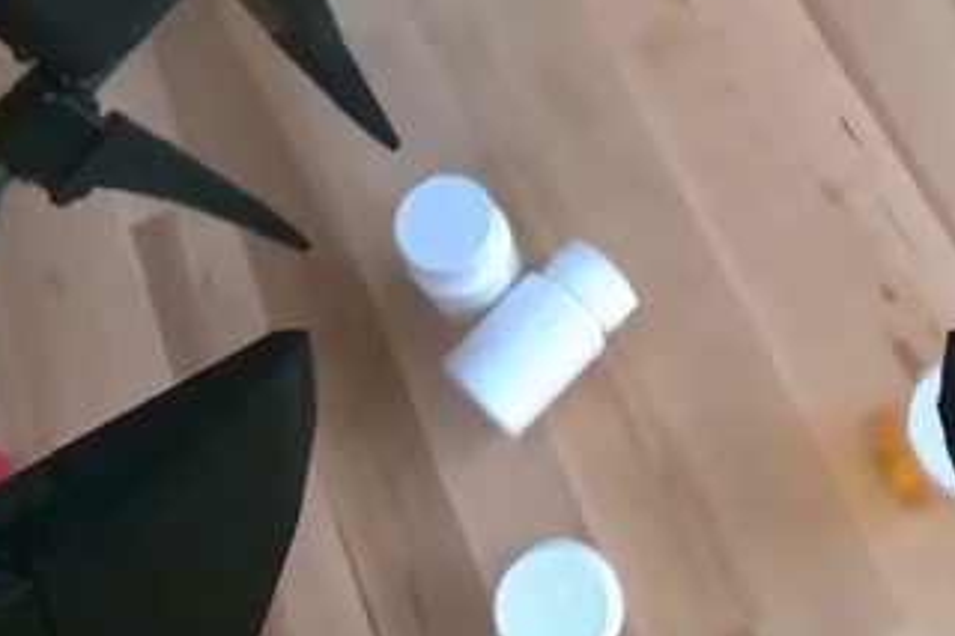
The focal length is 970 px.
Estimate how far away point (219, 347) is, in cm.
39.8
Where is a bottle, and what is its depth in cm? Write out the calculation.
Pixel: (529, 347)
Opposite edges: (476, 402), (611, 267)
Size in pixels = √((611 - 476)² + (402 - 267)²) = 191 px
Real size ≈ 6.9 cm
Distance = focal length × real size / size in pixels = 970 × 6.9 / 191 = 35.0 cm
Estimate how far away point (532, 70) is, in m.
0.433
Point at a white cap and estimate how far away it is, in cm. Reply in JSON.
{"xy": [556, 598], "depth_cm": 28.7}
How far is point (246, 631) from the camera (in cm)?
8.7
